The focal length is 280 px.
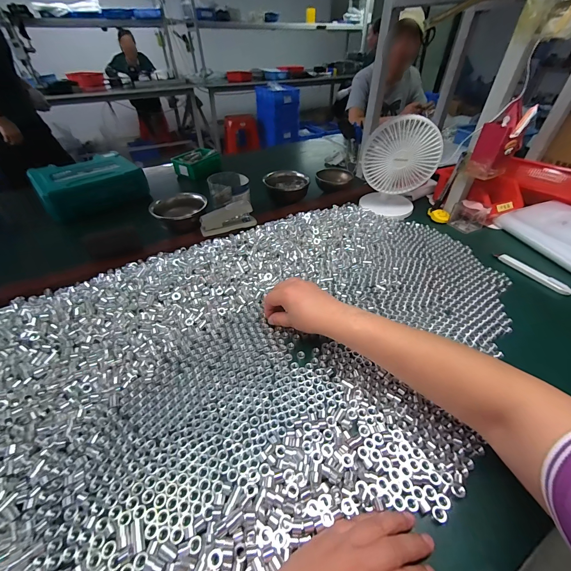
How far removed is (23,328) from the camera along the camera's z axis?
0.375m

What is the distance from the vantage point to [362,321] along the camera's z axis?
1.100 ft

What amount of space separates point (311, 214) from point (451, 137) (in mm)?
973

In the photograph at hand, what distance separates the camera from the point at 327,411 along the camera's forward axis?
1.104 feet

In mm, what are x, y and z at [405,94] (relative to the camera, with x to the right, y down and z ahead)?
(624, -988, 1439)

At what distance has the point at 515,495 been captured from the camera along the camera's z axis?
276 millimetres

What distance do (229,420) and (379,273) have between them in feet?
1.195

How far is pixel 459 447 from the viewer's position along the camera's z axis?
0.303m

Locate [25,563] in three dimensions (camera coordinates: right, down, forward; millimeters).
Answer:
(-233, 248, 248)

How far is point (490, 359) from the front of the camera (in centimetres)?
27.6

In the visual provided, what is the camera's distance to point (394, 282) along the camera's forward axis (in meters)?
0.509

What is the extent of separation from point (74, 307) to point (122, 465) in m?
0.237

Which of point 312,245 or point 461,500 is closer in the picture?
point 461,500

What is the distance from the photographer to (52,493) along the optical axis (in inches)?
11.31

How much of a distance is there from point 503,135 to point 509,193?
21.8 cm

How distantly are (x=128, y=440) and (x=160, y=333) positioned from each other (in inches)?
5.85

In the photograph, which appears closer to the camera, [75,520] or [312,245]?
[75,520]

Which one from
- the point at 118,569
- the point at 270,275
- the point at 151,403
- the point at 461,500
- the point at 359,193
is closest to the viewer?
the point at 118,569

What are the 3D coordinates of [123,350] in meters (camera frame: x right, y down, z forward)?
(-0.233, 0.094, 0.400)

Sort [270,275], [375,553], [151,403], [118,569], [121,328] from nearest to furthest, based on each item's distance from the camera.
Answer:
[375,553]
[118,569]
[151,403]
[121,328]
[270,275]

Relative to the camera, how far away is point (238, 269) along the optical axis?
1.664 ft

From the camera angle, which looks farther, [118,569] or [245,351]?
[245,351]

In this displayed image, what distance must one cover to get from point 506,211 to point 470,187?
0.359 feet
